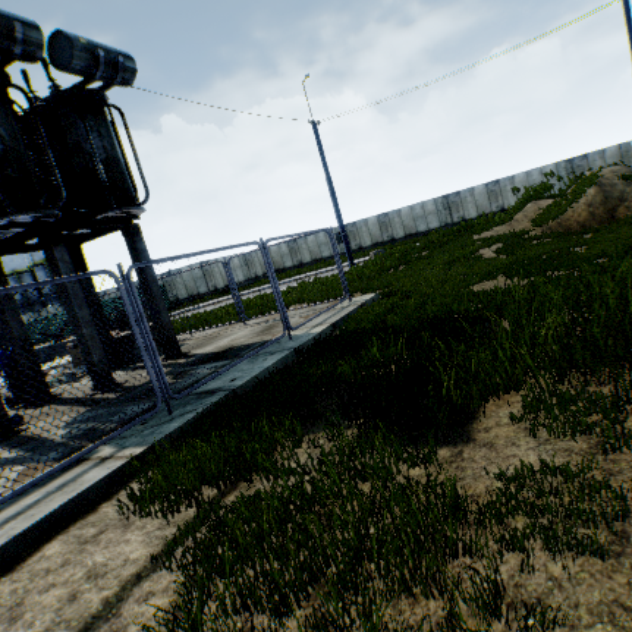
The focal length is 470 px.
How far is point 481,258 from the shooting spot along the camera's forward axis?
1268 cm

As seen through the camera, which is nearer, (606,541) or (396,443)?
(606,541)

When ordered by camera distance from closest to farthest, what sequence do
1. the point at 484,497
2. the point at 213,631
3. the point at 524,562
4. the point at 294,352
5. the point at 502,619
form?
the point at 502,619 < the point at 524,562 < the point at 213,631 < the point at 484,497 < the point at 294,352

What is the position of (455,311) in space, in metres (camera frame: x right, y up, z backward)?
(2.59, 0.07, -8.53)

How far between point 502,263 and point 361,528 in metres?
9.62

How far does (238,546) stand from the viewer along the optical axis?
126 inches

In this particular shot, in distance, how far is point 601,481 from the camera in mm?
2855

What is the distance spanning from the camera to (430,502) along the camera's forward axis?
2.93 metres

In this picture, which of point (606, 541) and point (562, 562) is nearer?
point (562, 562)

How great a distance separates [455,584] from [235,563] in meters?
1.34

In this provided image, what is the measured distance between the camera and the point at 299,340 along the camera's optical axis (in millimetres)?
9622

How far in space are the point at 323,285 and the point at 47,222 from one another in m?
9.12

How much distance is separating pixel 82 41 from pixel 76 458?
9273 mm

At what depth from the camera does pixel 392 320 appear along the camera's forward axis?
8529 millimetres

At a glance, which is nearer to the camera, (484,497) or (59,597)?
(484,497)

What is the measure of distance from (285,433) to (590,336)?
3.38 metres

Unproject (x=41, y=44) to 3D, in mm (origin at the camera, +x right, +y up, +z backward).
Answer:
(-5356, 5326, -9561)

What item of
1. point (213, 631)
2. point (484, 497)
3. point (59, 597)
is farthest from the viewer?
point (59, 597)

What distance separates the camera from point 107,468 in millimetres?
5298

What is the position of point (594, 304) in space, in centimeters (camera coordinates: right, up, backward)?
(317, 13, -516)

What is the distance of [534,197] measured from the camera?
55.1 ft

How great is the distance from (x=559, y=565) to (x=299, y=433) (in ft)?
9.31

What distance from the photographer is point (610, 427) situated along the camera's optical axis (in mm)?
3241
